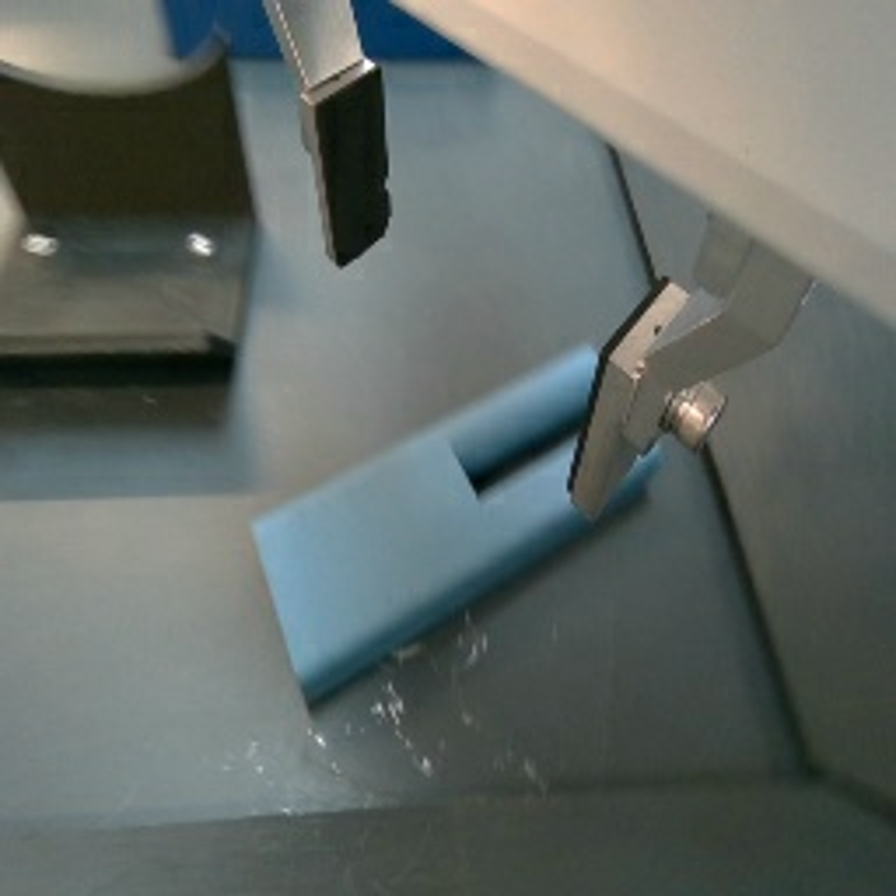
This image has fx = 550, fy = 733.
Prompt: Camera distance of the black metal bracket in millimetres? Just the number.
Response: 273

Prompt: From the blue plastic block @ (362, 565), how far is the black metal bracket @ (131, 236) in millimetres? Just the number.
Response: 191

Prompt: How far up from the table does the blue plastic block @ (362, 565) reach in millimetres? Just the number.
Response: 20

